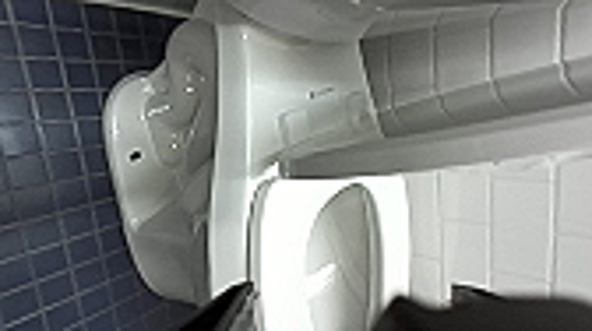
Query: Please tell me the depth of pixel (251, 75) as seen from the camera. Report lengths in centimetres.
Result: 31.0 centimetres
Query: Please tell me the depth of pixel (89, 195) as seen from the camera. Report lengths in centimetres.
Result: 56.8 centimetres
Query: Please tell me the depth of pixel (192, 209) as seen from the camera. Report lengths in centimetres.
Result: 44.3 centimetres
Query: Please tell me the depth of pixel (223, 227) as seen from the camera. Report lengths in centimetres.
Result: 31.6 centimetres
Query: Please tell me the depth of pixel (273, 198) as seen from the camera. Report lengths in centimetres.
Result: 31.3 centimetres
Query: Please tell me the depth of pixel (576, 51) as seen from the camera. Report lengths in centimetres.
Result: 40.8 centimetres
